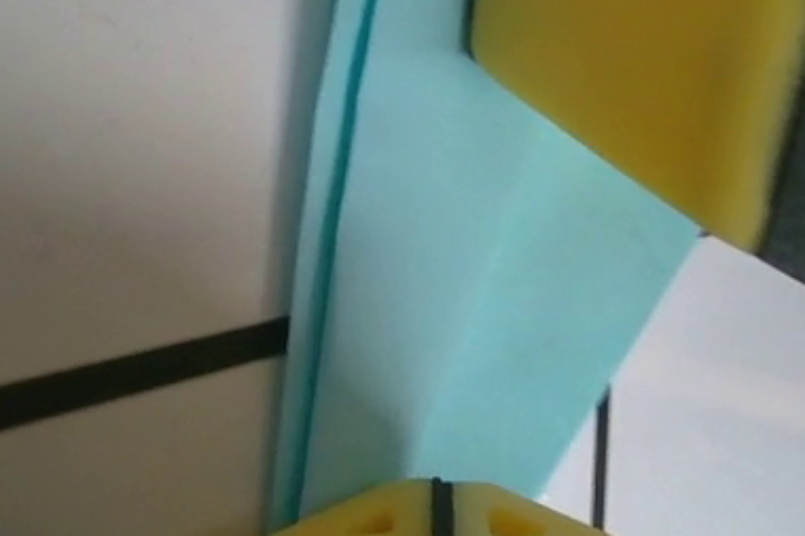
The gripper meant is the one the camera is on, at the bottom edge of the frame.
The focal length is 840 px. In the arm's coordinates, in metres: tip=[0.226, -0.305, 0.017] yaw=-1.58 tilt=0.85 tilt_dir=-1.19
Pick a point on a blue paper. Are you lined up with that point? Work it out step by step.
Blue paper: pixel (488, 268)
Where the gripper would land, going straight down: (386, 496)
Offset right in the picture ≈ 0.016 m
Offset up in the picture ≈ 0.026 m
Picture right, in the arm's axes = (cos(yaw), sin(yaw)) = (cos(-1.58), sin(-1.58)) = (-0.009, -1.000)
Picture up, in the arm's axes = (-sin(yaw), cos(yaw)) = (1.000, -0.009)
Move = offset right × picture right + offset up × picture up = 0.016 × (-0.009, -1.000) + 0.026 × (1.000, -0.009) = (0.026, -0.016) m
New position = tip + move = (0.226, -0.305) + (0.026, -0.016) = (0.252, -0.321) m
Distance to move = √(0.026² + (-0.016)²) = 0.031 m
Lined up (within 0.02 m)? 0.031 ≥ 0.02, so no
